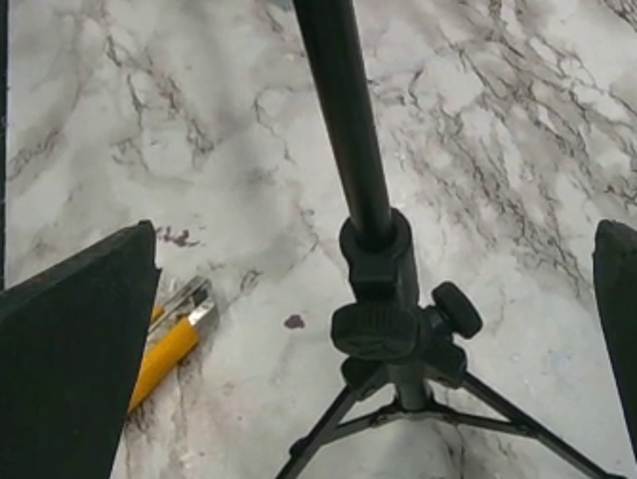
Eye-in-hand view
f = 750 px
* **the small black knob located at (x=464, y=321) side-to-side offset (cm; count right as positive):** 2.8
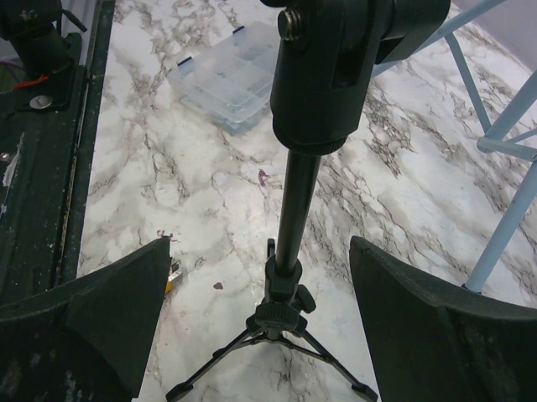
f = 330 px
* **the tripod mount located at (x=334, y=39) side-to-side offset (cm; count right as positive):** 2.2
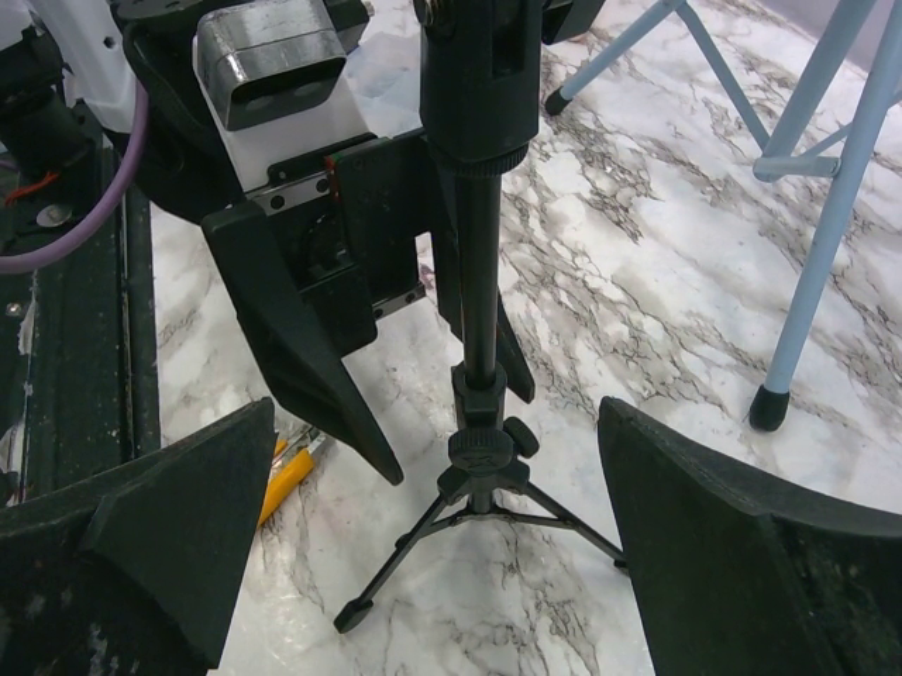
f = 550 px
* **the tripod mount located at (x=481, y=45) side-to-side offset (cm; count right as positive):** 1.0
